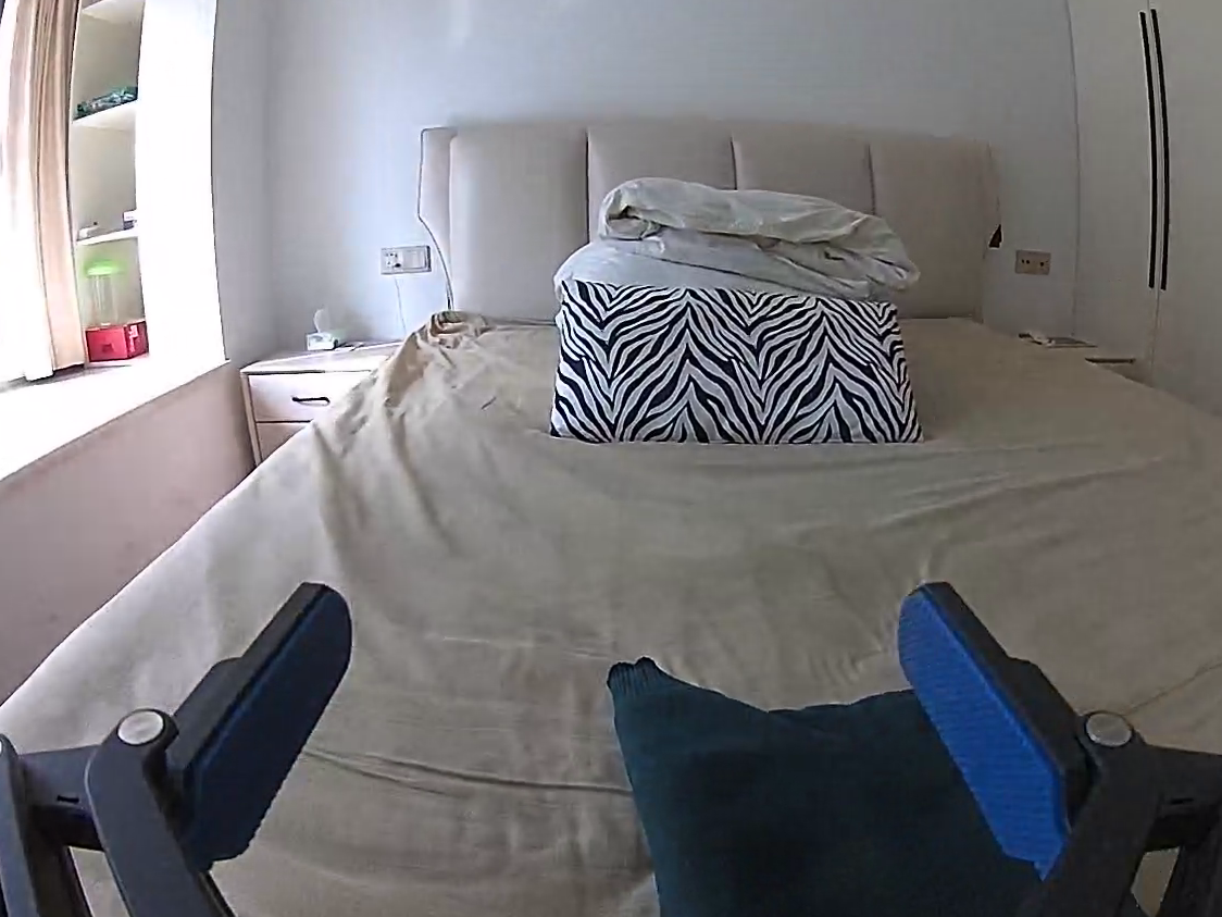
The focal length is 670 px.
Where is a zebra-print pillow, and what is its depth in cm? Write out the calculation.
Position in the image: (653, 366)
Edges: (560, 359), (910, 382)
Apparent size = √((910 − 560)² + (382 − 359)²) = 351 px
Physical size ≈ 58.5 cm
Depth = focal length × physical size / apparent size = 670 × 58.5 / 351 = 111.7 cm
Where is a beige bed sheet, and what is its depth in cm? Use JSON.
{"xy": [448, 871], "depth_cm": 29.1}
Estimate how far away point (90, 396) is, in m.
1.40
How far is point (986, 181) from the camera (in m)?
2.03
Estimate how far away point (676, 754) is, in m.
0.34
